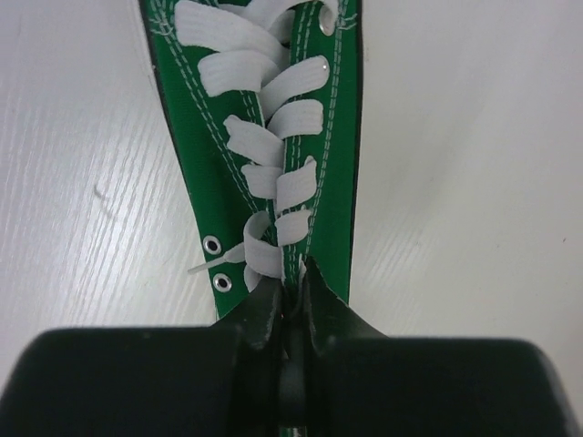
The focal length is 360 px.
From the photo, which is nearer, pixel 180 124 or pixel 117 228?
pixel 180 124

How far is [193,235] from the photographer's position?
177 millimetres

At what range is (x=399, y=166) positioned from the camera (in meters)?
0.192

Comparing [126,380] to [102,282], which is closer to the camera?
[126,380]

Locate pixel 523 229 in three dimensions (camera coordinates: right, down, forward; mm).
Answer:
(145, 6, 227)

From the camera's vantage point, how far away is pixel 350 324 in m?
0.081

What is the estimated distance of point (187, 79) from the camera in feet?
0.438

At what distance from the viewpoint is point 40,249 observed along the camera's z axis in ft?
0.533

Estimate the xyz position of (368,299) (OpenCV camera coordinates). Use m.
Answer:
(0.043, 0.048, 0.215)

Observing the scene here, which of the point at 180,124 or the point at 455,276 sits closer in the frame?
the point at 180,124

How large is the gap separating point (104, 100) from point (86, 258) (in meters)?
0.073

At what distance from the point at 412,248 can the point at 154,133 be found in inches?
5.99

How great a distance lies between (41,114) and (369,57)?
0.481ft

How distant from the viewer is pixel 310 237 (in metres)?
0.143

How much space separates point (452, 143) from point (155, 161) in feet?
0.506

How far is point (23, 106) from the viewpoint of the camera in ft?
0.472

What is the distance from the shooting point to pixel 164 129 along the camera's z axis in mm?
159

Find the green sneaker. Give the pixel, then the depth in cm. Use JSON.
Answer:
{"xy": [260, 137], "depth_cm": 13.4}
